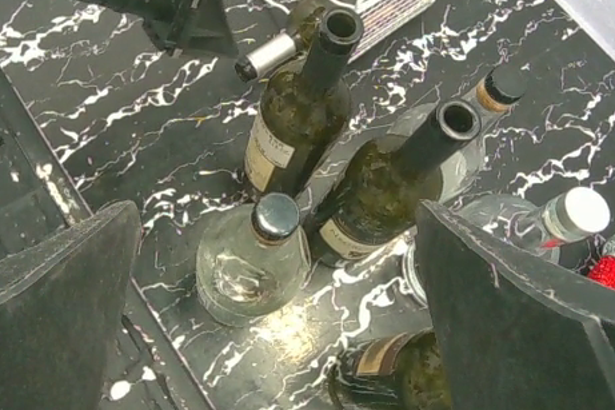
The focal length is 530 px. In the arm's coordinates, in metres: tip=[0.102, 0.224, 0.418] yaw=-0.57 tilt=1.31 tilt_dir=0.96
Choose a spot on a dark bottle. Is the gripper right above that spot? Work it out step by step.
Dark bottle: at (388, 381)
Spot straight below the gripper: (218, 340)
Error right in the image ≈ 0.114 m
Error up in the image ≈ -0.040 m
Image right, in the arm's axes = (cos(yaw), sin(yaw)) = (cos(-0.57), sin(-0.57)) = (0.842, -0.540)
Image up, in the arm's axes = (-sin(yaw), cos(yaw)) = (0.540, 0.842)
Move = error right · image right + error up · image up = 0.114 · (0.842, -0.540) + (-0.040) · (0.540, 0.842) = (0.074, -0.095) m
Target = tip + move = (0.102, 0.224) + (0.074, -0.095) = (0.176, 0.129) m
Distance to move = √(0.074² + (-0.095)²) = 0.120 m
Lined up (within 0.02 m)? 0.120 ≥ 0.02, so no
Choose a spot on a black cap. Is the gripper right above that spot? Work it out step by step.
Black cap: at (507, 80)
Spot straight below the gripper: (218, 340)
Error right in the image ≈ 0.189 m
Error up in the image ≈ 0.156 m
Image right, in the arm's axes = (cos(yaw), sin(yaw)) = (cos(-0.57), sin(-0.57)) = (0.842, -0.540)
Image up, in the arm's axes = (-sin(yaw), cos(yaw)) = (0.540, 0.842)
Move = error right · image right + error up · image up = 0.189 · (0.842, -0.540) + 0.156 · (0.540, 0.842) = (0.243, 0.029) m
Target = tip + move = (0.102, 0.224) + (0.243, 0.029) = (0.345, 0.253) m
Distance to move = √(0.243² + 0.029²) = 0.245 m
Lined up (within 0.02 m)? 0.245 ≥ 0.02, so no
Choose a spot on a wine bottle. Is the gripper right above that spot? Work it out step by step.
Wine bottle: at (304, 106)
Spot straight below the gripper: (218, 340)
Error right in the image ≈ 0.048 m
Error up in the image ≈ 0.146 m
Image right, in the arm's axes = (cos(yaw), sin(yaw)) = (cos(-0.57), sin(-0.57)) = (0.842, -0.540)
Image up, in the arm's axes = (-sin(yaw), cos(yaw)) = (0.540, 0.842)
Move = error right · image right + error up · image up = 0.048 · (0.842, -0.540) + 0.146 · (0.540, 0.842) = (0.119, 0.097) m
Target = tip + move = (0.102, 0.224) + (0.119, 0.097) = (0.221, 0.321) m
Distance to move = √(0.119² + 0.097²) = 0.154 m
Lined up (within 0.02 m)? 0.154 ≥ 0.02, so no
